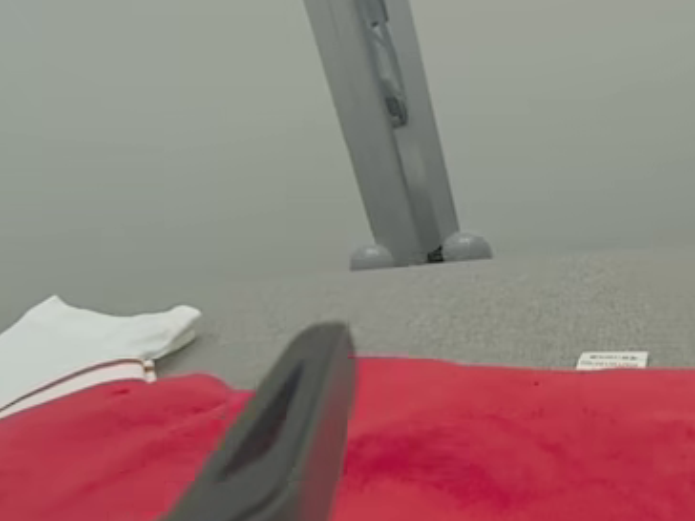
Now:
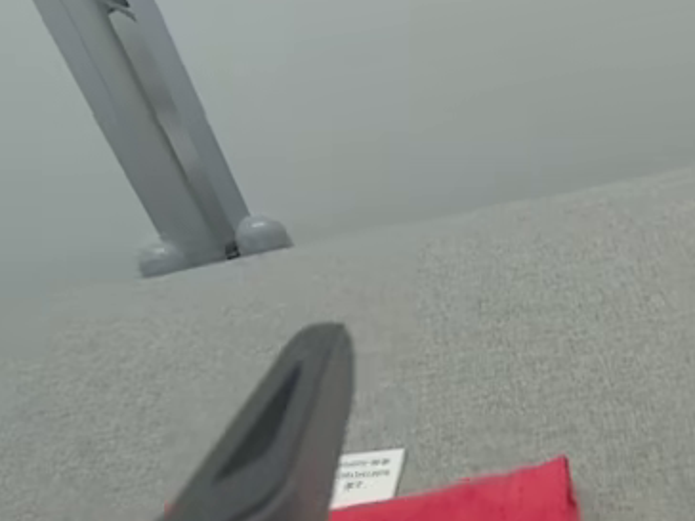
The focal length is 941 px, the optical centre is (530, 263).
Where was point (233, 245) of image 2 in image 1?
[438, 253]
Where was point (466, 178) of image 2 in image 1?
[671, 222]
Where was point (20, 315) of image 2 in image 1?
[284, 282]
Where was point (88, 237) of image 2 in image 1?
[309, 233]
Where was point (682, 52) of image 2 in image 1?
out of view
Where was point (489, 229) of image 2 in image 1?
out of view
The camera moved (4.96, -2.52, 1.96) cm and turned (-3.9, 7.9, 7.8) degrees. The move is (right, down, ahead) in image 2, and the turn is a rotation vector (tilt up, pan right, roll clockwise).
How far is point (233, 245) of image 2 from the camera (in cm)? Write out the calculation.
Match in image 1: (438, 253)
Lens distortion: small
Without the rotation = (438, 253) rotated by (3.9, -7.9, -7.8) degrees = (299, 210)
Shift in x = 299 - 233 = 66 px
Pixels from centre = 299 - 530 = -231 px
Depth = (focal length * move right - pixels from centre * move ahead) / shift = (941 * 4.96 - (-231) * 1.96) / 66 = (4667.36 - (-452.76)) / 66 = 5120.12 / 66 = 77.6 cm
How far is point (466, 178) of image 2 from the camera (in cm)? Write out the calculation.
Match in image 1: (671, 222)
Lens distortion: small
Without the rotation = (671, 222) rotated by (3.9, -7.9, -7.8) degrees = (530, 148)
Shift in x = 530 - 466 = 64 px
Pixels from centre = 530 - 530 = 0 px
Depth = (focal length * move right - pixels from centre * move ahead) / shift = (941 * 4.96 - 0 * 1.96) / 64 = (4667.36 - 0) / 64 = 4667.36 / 64 = 72.9 cm
